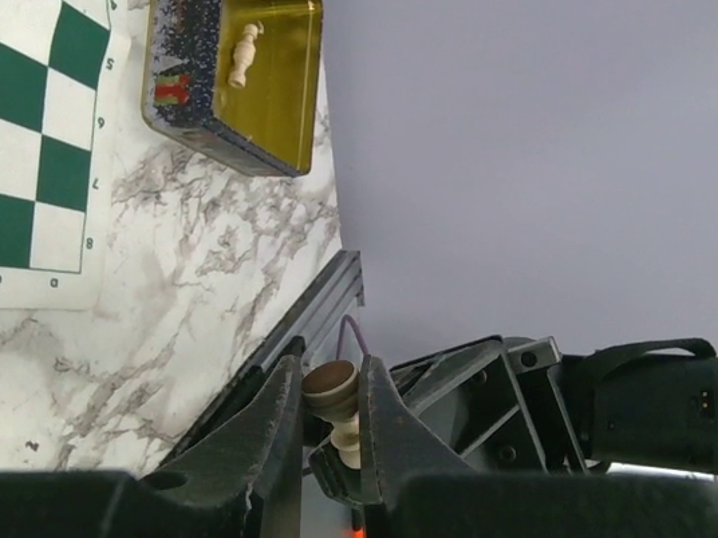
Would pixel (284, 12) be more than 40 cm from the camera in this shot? yes
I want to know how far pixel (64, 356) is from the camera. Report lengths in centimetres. It's about 34.2 cm away.
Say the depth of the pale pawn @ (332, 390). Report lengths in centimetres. The camera is 13.1 cm from the pale pawn @ (332, 390).
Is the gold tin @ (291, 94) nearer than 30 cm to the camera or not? no
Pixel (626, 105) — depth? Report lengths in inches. Around 26.2 in.
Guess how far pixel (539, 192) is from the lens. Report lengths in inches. That's 29.0 in.
